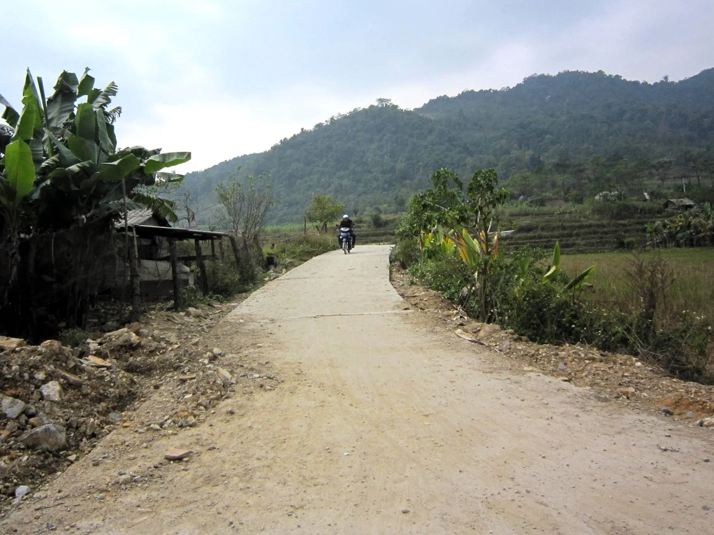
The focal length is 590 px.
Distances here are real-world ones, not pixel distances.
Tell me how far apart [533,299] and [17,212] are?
24.3ft

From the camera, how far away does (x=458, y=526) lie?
3238mm

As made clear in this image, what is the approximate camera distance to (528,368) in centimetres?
670

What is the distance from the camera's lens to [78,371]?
589 cm

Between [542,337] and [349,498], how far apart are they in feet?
16.2

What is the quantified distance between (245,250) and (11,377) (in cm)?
1219

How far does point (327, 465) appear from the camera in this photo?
4149 mm

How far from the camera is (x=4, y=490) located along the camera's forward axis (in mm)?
3927

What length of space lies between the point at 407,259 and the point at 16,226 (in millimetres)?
12369

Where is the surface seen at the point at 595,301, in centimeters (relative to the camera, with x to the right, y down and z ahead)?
(397, 57, 974)

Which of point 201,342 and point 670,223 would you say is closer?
point 201,342

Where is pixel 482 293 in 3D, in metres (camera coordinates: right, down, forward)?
(2.01, 0.42, 9.44)

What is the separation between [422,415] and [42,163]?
7.49 m

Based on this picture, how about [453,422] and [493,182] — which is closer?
[453,422]

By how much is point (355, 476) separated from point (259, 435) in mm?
1156

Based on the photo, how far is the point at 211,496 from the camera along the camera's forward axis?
148 inches

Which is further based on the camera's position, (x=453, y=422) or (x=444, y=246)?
(x=444, y=246)

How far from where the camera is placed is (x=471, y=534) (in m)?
3.15

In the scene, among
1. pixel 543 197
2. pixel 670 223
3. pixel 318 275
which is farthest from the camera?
pixel 543 197

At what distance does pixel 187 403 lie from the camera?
5.58 meters

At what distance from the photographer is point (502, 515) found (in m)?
3.34

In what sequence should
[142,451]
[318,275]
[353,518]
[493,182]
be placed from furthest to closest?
[318,275], [493,182], [142,451], [353,518]

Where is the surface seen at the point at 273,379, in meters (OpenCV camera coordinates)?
(-0.91, 1.21, 6.41)
